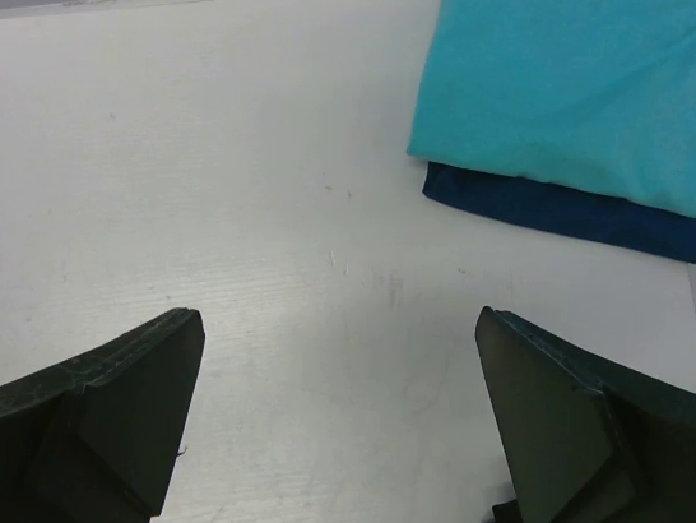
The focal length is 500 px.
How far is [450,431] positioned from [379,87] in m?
0.271

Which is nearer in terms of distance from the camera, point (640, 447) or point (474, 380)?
point (640, 447)

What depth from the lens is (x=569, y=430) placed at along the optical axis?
9.1cm

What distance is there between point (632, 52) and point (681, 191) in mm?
103

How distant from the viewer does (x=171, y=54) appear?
0.396 m

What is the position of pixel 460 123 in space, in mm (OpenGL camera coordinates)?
(79, 97, -349)

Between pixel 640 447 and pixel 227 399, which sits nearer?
pixel 640 447

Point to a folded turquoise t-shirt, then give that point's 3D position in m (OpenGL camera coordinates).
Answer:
(585, 60), at (0.168, 0.141, -0.350)

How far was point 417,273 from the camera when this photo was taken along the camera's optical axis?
1.264ft

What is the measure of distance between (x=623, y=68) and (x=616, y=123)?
0.136 feet

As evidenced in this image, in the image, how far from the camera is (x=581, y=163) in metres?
0.344

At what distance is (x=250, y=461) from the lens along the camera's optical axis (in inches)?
14.46

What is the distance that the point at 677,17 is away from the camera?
34.5cm

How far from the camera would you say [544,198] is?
0.370 m

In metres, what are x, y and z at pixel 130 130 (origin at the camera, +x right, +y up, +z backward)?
(-0.171, 0.103, -0.388)

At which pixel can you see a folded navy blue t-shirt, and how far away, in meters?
[572, 207], 0.370 meters

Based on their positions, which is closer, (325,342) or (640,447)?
(640,447)

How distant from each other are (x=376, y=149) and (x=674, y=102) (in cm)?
20.8

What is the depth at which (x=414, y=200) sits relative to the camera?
0.391 meters
